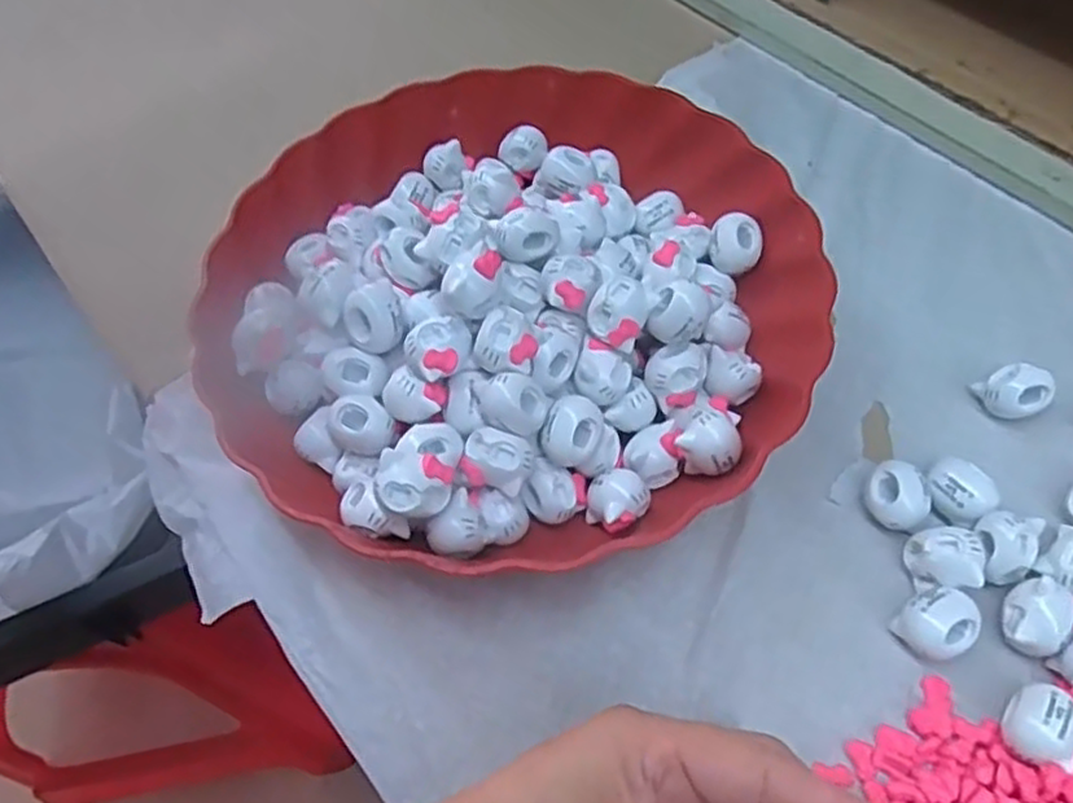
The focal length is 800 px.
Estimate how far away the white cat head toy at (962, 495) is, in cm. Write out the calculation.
Endpoints: (929, 490), (998, 491)
True size: about 2.6 cm
Size in pixels = sqrt((998 - 929)^2 + (491 - 490)^2) = 69 px
Distance from the camera = focal length * true size / size in pixels = 800 * 2.6 / 69 = 30.1 cm
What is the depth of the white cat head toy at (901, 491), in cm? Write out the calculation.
Endpoints: (897, 460), (897, 531)
True size: about 2.6 cm
Size in pixels = 531 - 460 = 71 px
Distance from the camera = focal length * true size / size in pixels = 800 * 2.6 / 71 = 29.3 cm
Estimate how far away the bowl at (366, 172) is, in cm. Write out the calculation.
Endpoints: (190, 319), (832, 319)
True size: about 26.5 cm
Size in pixels = 832 - 190 = 642 px
Distance from the camera = focal length * true size / size in pixels = 800 * 26.5 / 642 = 33.0 cm
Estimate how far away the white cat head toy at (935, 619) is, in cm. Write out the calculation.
Endpoints: (966, 593), (914, 652)
True size: about 2.7 cm
Size in pixels = sqrt((966 - 914)^2 + (652 - 593)^2) = 79 px
Distance from the camera = focal length * true size / size in pixels = 800 * 2.7 / 79 = 27.3 cm
